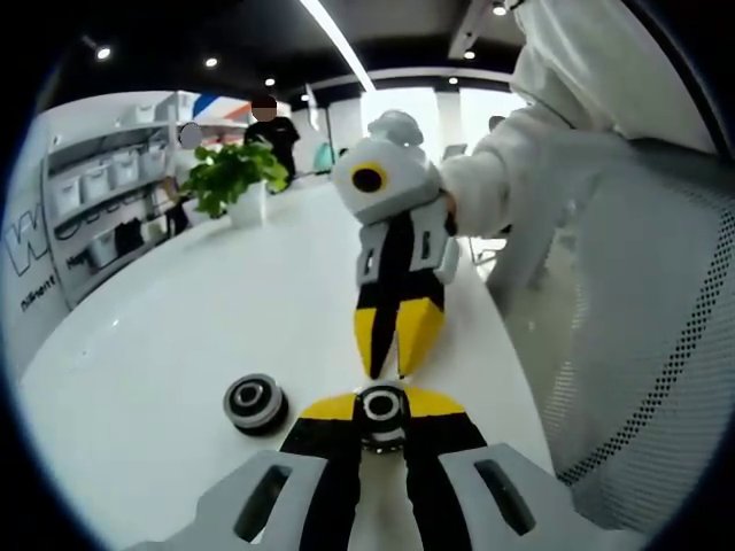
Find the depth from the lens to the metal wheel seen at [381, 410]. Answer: About 4.6 in from the camera.
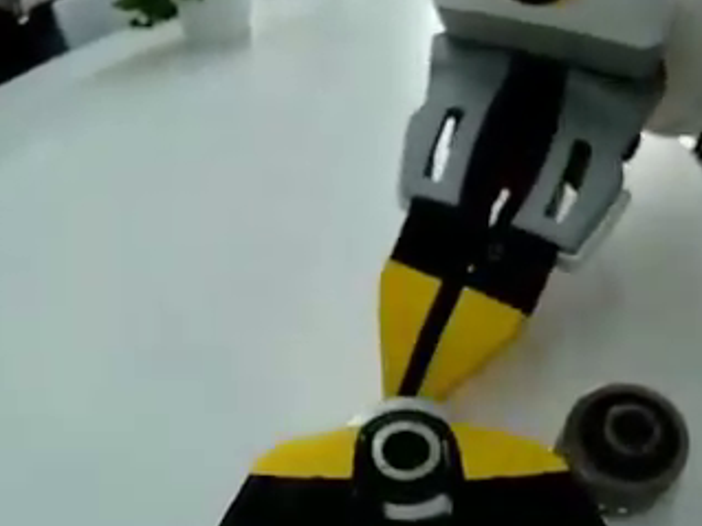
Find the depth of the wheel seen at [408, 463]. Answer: About 4.5 in from the camera.
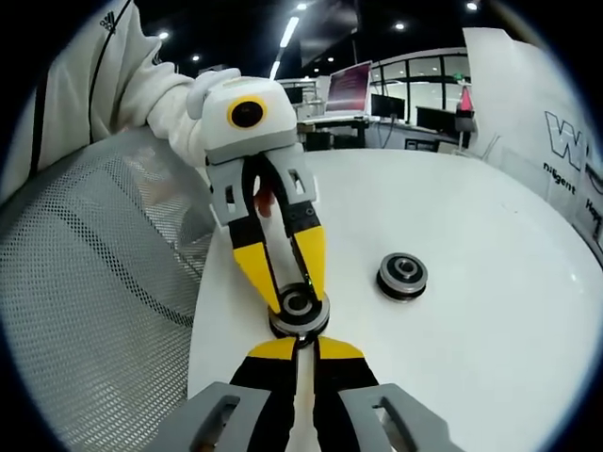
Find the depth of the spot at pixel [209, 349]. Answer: About 4.6 in from the camera.
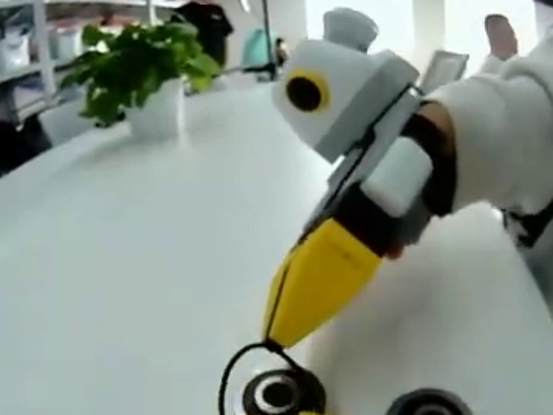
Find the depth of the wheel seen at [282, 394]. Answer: About 4.7 in from the camera.
